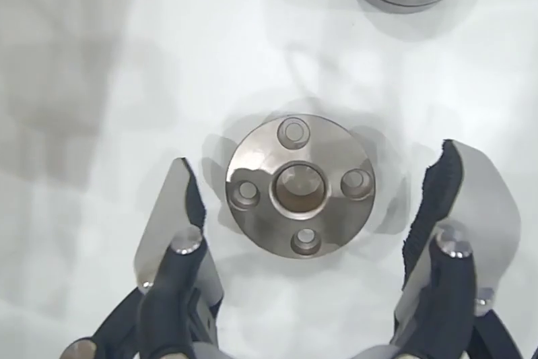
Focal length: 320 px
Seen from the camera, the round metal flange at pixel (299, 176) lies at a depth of 11.7 cm.
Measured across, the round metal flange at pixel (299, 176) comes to 5.3 cm.
